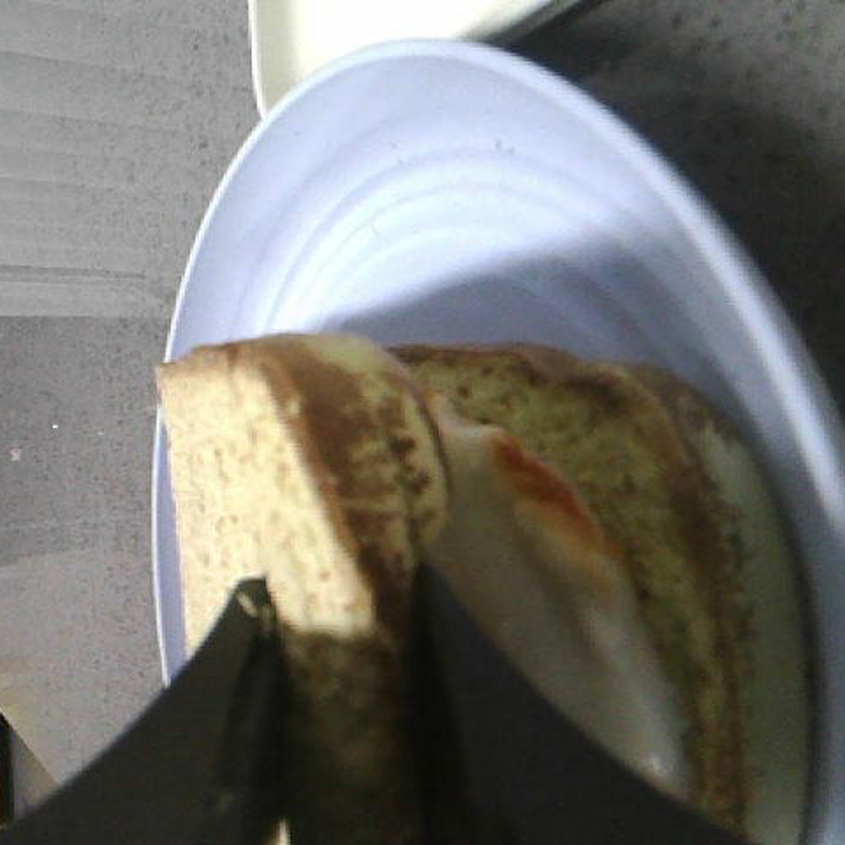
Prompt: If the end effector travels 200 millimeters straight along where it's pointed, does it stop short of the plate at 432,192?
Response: no

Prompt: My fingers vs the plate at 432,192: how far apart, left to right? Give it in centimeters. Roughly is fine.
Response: 2 centimeters to the right to line up with the plate at 432,192.

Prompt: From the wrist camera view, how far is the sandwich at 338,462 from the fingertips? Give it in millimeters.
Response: Distance is 34 millimeters.

